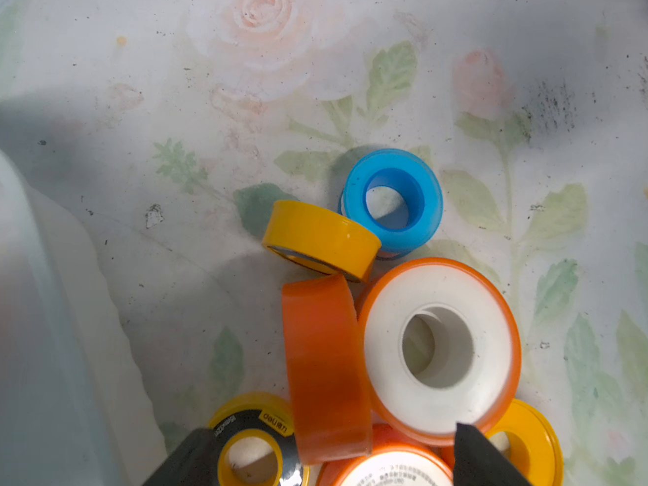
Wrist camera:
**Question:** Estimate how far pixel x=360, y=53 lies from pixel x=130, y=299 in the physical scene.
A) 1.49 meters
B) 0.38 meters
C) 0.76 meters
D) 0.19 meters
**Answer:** D) 0.19 meters

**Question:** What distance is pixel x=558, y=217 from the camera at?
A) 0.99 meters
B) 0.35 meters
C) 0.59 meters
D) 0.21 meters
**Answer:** D) 0.21 meters

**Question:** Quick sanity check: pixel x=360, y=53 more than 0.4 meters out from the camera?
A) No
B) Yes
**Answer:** A) No

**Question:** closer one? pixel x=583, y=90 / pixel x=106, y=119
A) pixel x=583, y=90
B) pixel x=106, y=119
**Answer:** B) pixel x=106, y=119

